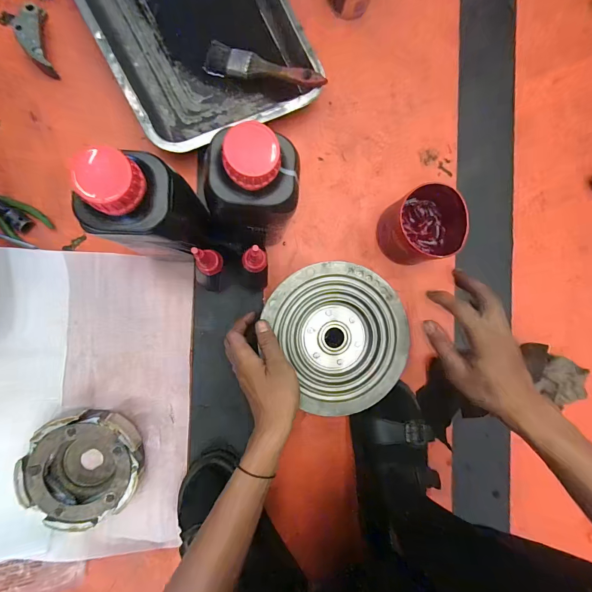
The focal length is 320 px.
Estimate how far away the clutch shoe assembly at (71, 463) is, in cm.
41.1
